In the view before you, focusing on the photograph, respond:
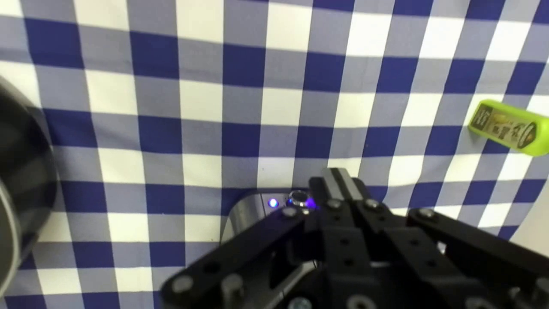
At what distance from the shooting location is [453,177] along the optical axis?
43.0cm

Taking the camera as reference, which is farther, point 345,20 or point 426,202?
point 426,202

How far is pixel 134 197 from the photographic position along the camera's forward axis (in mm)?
366

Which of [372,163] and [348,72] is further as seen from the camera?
[372,163]

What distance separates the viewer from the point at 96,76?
308mm

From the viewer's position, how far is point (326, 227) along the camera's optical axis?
0.108 meters

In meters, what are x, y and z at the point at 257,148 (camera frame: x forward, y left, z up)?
(0.367, 0.020, 0.009)

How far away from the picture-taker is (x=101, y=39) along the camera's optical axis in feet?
0.970

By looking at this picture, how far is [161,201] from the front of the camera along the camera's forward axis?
373 millimetres

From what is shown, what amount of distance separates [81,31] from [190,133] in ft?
0.445

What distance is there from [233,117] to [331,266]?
27.7cm

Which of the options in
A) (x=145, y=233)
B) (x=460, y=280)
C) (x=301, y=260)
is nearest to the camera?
(x=460, y=280)

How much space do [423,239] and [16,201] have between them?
0.980 feet

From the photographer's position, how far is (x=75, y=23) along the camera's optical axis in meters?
0.286

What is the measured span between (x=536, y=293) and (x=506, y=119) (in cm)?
32.7

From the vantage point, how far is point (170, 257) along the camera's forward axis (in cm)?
40.8

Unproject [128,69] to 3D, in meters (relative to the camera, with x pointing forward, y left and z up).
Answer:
(0.310, 0.144, 0.085)

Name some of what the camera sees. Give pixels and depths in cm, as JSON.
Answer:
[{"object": "toaster", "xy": [248, 211], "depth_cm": 33.1}]
